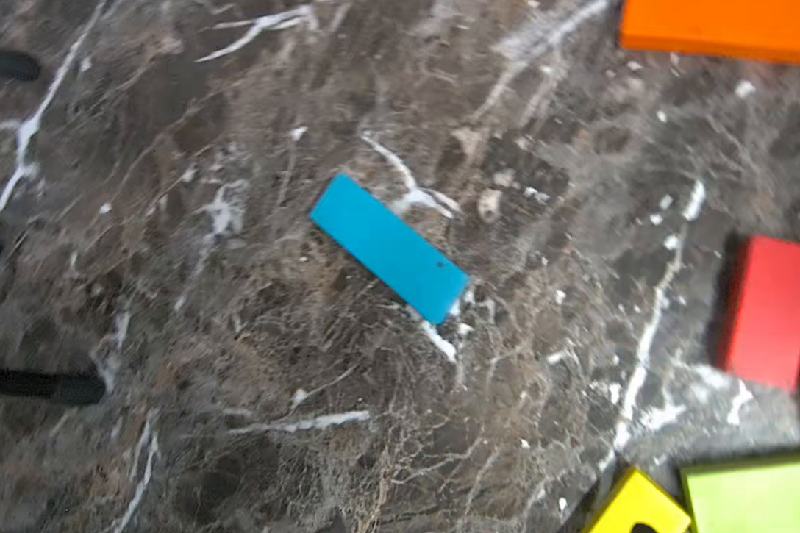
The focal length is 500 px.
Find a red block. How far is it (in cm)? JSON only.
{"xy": [778, 277], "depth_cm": 22.0}
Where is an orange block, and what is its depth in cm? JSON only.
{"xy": [744, 20], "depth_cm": 23.6}
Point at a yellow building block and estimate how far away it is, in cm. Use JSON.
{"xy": [641, 504], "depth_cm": 22.1}
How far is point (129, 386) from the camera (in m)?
0.294
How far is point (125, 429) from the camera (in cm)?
29.1
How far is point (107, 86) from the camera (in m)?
0.321
